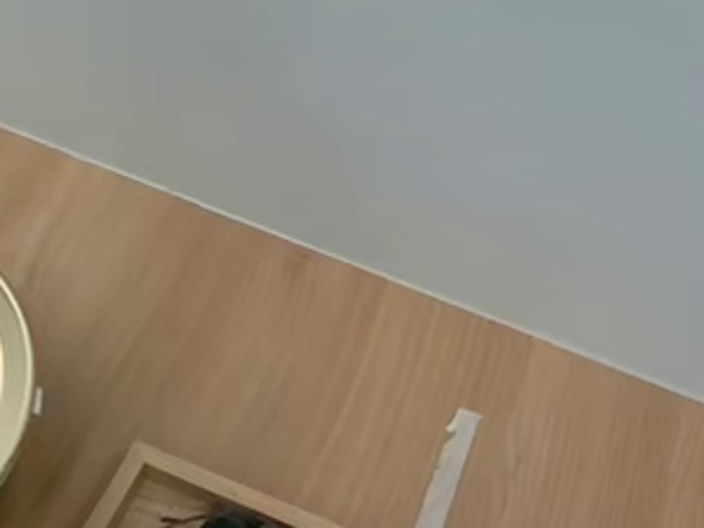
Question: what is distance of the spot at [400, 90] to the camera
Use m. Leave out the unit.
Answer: 0.395

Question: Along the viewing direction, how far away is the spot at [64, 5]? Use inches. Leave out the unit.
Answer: 17.0

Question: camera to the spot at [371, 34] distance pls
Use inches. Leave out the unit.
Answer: 14.9

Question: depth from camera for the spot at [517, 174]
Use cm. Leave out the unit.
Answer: 40.3

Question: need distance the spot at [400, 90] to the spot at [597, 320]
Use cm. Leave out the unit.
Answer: 15.3

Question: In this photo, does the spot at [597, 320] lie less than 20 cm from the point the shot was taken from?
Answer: no

